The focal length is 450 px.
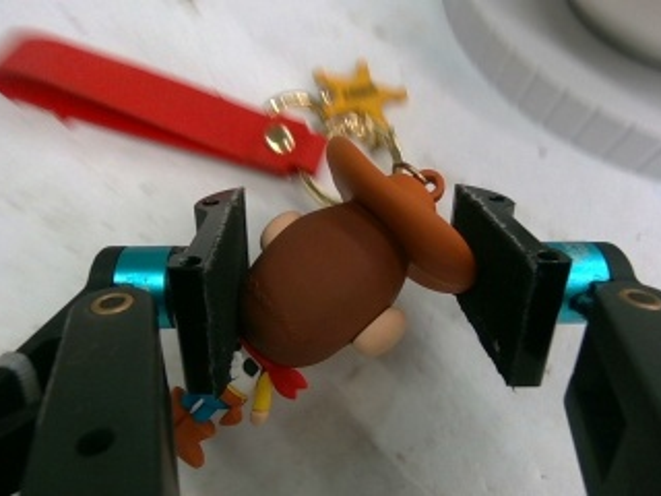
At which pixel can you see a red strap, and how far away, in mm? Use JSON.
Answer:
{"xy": [145, 98], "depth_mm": 126}

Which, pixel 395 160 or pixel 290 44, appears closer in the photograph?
pixel 395 160

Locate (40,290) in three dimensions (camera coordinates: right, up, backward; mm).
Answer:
(-75, -11, -112)

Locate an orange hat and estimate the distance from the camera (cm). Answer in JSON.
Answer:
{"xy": [403, 218], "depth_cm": 8.2}

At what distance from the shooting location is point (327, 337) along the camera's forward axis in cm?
7.9

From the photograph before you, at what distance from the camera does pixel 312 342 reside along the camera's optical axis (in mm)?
78

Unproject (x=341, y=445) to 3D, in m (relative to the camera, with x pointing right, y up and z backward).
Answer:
(0.002, -0.044, -0.100)

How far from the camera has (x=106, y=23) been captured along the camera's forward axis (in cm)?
15.6

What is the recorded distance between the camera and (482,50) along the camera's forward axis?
5.91 inches

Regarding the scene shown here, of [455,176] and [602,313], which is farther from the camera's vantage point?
[455,176]

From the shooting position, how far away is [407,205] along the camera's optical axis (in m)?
0.08

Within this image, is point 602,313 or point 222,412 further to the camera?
point 222,412

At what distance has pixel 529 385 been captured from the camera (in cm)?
8.1

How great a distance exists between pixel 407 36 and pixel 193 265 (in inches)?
5.04

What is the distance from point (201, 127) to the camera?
0.13 metres

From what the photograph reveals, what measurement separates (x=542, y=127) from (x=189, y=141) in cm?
10.9

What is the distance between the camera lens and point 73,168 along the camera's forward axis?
0.13 m

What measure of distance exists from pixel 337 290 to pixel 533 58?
0.11m

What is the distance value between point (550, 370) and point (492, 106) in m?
0.08

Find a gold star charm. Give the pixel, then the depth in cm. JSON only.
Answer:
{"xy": [356, 94], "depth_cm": 14.0}
